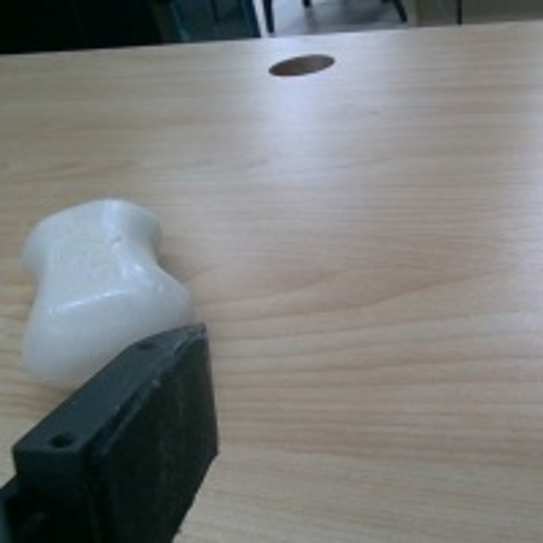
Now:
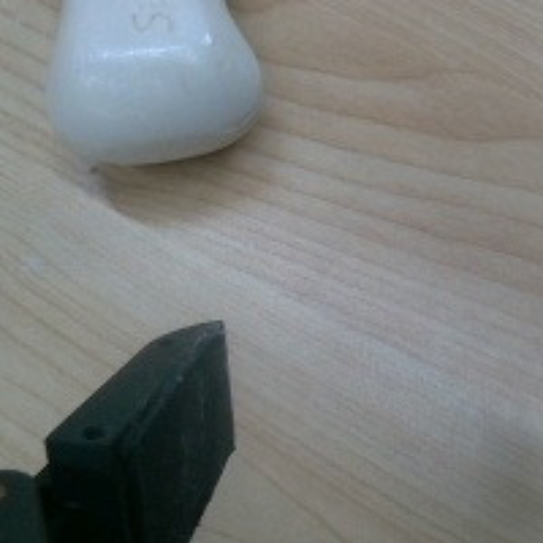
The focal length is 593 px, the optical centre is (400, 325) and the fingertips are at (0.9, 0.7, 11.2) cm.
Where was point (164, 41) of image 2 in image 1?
[112, 285]
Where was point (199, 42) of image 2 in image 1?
[138, 278]
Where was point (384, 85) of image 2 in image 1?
[290, 293]
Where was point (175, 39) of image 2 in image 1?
[119, 281]
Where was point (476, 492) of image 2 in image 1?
out of view
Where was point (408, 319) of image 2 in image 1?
[346, 430]
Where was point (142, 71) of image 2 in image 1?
[97, 308]
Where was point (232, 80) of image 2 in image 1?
[165, 296]
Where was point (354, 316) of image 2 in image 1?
[299, 442]
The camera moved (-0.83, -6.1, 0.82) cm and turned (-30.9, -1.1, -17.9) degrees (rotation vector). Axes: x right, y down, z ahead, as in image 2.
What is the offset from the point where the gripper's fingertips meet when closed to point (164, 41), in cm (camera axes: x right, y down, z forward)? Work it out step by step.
Same point in image 1: (112, 285)
Lens distortion: small
Without the rotation = (112, 285) rotated by (30.9, 1.1, 17.9) degrees = (143, -199)
Shift in y = -199 − 41 = -240 px
Pixels from centre = -199 − 325 = -524 px
Depth = (focal length × move down − pixels from centre × move ahead) / shift = (593 × (-6.1) − (-524) × 0.82) / (-240) = (-3617.3 − (-429.68)) / (-240) = -3187.62 / (-240) = 13.3 cm
Right of the camera = (x − centre x) × depth / focal length = (164 − 400) × 13.3 / 593 = -5.3 cm
Down from the camera = (y − centre y) × depth / focal length = (41 − 325) × 13.3 / 593 = -6.4 cm
Offset = (right, down, depth) − fingertips = (-5.3, -6.4, 13.3) − (0.9, 0.7, 11.2) = (-6.2, -7.1, 2.1) cm
Between the fingers? no
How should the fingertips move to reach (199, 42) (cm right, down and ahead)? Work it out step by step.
Same point in image 1: (138, 278)
Lens distortion: small
Without the rotation = (138, 278) rotated by (30.9, 1.1, 17.9) degrees = (176, -198)
Shift in y = -198 − 42 = -240 px
Pixels from centre = -198 − 325 = -523 px
Depth = (focal length × move down − pixels from centre × move ahead) / shift = (593 × (-6.1) − (-523) × 0.82) / (-240) = (-3617.3 − (-428.86)) / (-240) = -3188.44 / (-240) = 13.3 cm
Right of the camera = (x − centre x) × depth / focal length = (199 − 400) × 13.3 / 593 = -4.5 cm
Down from the camera = (y − centre y) × depth / focal length = (42 − 325) × 13.3 / 593 = -6.3 cm
Offset = (right, down, depth) − fingertips = (-4.5, -6.3, 13.3) − (0.9, 0.7, 11.2) = (-5.4, -7.0, 2.1) cm
Between the fingers? no
